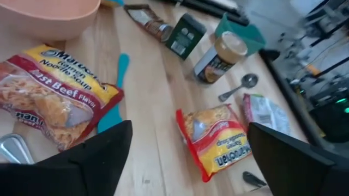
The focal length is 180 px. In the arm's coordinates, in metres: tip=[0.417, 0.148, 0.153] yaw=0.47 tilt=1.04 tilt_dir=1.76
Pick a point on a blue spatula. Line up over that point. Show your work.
Blue spatula: at (111, 118)
Going straight down, the gripper lands at: (129, 178)
Gap right in the image ≈ -0.038 m
Gap up in the image ≈ 0.075 m
Image right, in the arm's axes = (cos(yaw), sin(yaw)) = (cos(0.47), sin(0.47)) = (0.892, 0.453)
Image up, in the arm's axes = (-sin(yaw), cos(yaw)) = (-0.453, 0.892)
Move = gap right × image right + gap up × image up = -0.038 × (0.892, 0.453) + 0.075 × (-0.453, 0.892) = (-0.068, 0.050) m
Target = tip + move = (0.417, 0.148) + (-0.068, 0.050) = (0.349, 0.198) m
Distance to move = √((-0.068)² + 0.050²) = 0.084 m
Lined up before moving (within 0.02 m)? 0.084 ≥ 0.02, so no
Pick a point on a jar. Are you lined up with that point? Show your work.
Jar: at (221, 57)
Going straight down, the gripper lands at: (129, 178)
Gap right in the image ≈ 0.122 m
Gap up in the image ≈ 0.202 m
Image right, in the arm's axes = (cos(yaw), sin(yaw)) = (cos(0.47), sin(0.47)) = (0.892, 0.453)
Image up, in the arm's axes = (-sin(yaw), cos(yaw)) = (-0.453, 0.892)
Move = gap right × image right + gap up × image up = 0.122 × (0.892, 0.453) + 0.202 × (-0.453, 0.892) = (0.017, 0.235) m
Target = tip + move = (0.417, 0.148) + (0.017, 0.235) = (0.434, 0.383) m
Distance to move = √(0.017² + 0.235²) = 0.236 m
Lined up (within 0.02 m)? 0.236 ≥ 0.02, so no
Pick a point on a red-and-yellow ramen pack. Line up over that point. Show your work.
Red-and-yellow ramen pack: at (54, 98)
Going straight down, the gripper lands at: (129, 178)
Gap right in the image ≈ -0.103 m
Gap up in the image ≈ 0.062 m
Image right, in the arm's axes = (cos(yaw), sin(yaw)) = (cos(0.47), sin(0.47)) = (0.892, 0.453)
Image up, in the arm's axes = (-sin(yaw), cos(yaw)) = (-0.453, 0.892)
Move = gap right × image right + gap up × image up = -0.103 × (0.892, 0.453) + 0.062 × (-0.453, 0.892) = (-0.120, 0.009) m
Target = tip + move = (0.417, 0.148) + (-0.120, 0.009) = (0.297, 0.157) m
Distance to move = √((-0.120)² + 0.009²) = 0.120 m
Lined up before moving (within 0.02 m)? 0.120 ≥ 0.02, so no
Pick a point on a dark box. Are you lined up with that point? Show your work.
Dark box: at (185, 35)
Going straight down, the gripper lands at: (129, 178)
Gap right in the image ≈ 0.065 m
Gap up in the image ≈ 0.272 m
Image right, in the arm's axes = (cos(yaw), sin(yaw)) = (cos(0.47), sin(0.47)) = (0.892, 0.453)
Image up, in the arm's axes = (-sin(yaw), cos(yaw)) = (-0.453, 0.892)
Move = gap right × image right + gap up × image up = 0.065 × (0.892, 0.453) + 0.272 × (-0.453, 0.892) = (-0.065, 0.272) m
Target = tip + move = (0.417, 0.148) + (-0.065, 0.272) = (0.352, 0.420) m
Distance to move = √((-0.065)² + 0.272²) = 0.280 m
Lined up (within 0.02 m)? 0.280 ≥ 0.02, so no
